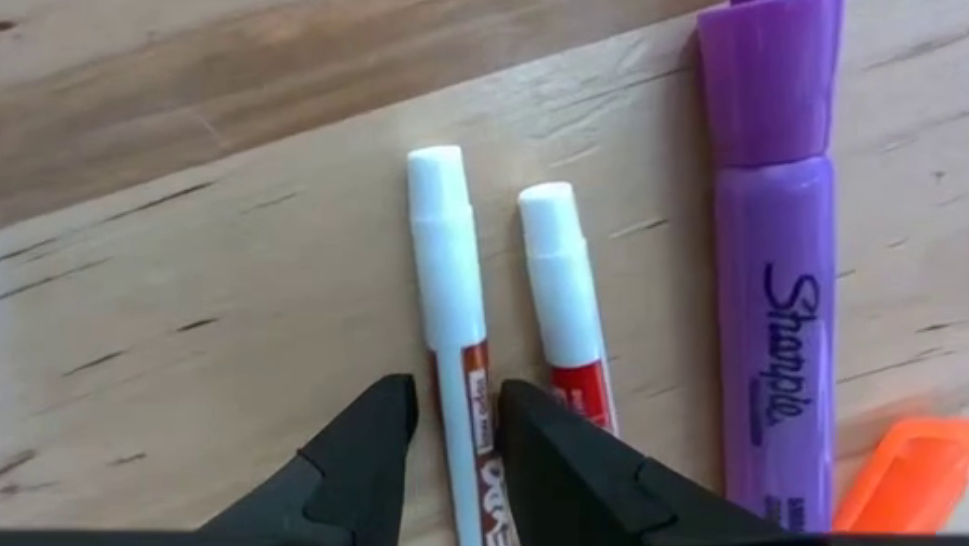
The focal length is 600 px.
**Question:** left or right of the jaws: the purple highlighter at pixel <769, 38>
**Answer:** right

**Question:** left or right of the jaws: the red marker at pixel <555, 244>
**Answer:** right

